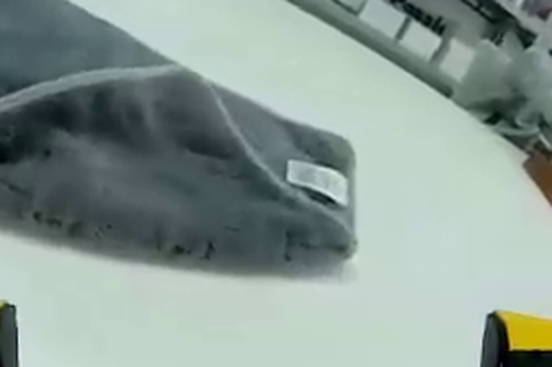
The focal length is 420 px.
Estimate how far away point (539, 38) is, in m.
1.862
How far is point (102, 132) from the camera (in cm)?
22.9
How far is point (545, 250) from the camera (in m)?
0.477
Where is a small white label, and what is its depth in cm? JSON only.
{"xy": [319, 180], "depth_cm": 31.6}
